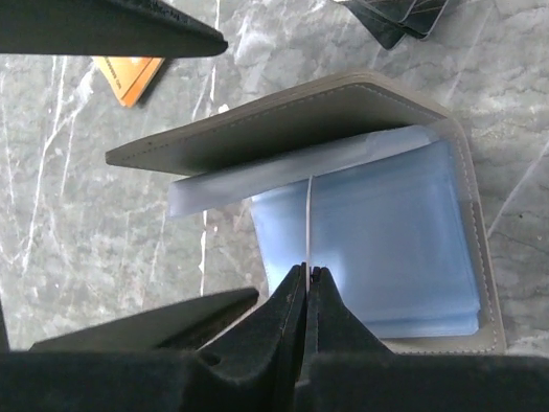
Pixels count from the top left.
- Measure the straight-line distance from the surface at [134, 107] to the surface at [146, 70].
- 0.029 m
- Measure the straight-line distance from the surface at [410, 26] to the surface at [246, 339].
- 0.133 m
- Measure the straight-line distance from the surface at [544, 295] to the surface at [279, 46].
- 0.151 m
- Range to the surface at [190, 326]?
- 0.138 m
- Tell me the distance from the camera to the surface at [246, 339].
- 0.086 m
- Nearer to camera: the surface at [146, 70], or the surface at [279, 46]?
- the surface at [279, 46]
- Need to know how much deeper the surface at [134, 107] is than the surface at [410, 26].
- 0.113 m
